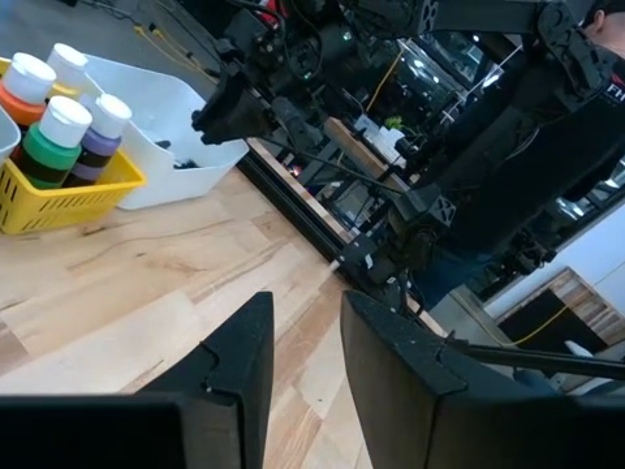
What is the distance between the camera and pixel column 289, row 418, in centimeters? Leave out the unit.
35.5
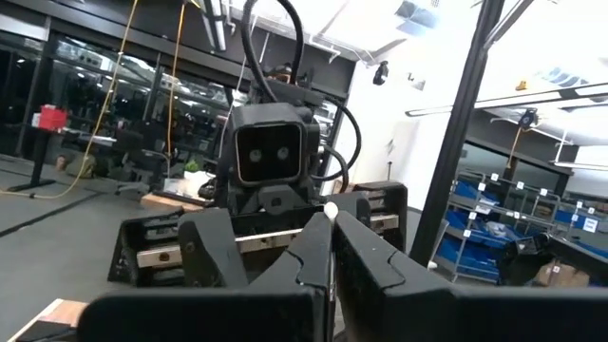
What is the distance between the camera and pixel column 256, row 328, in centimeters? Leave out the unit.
3.6
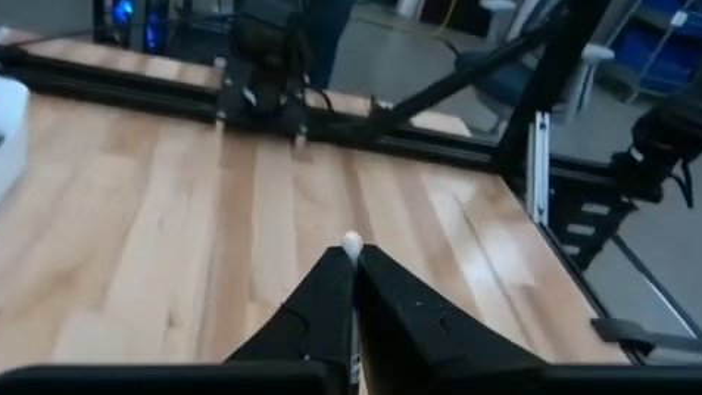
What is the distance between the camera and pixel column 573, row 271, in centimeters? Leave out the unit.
57.0
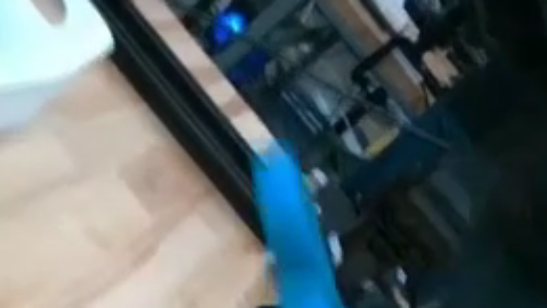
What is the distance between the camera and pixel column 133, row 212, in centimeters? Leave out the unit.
47.2
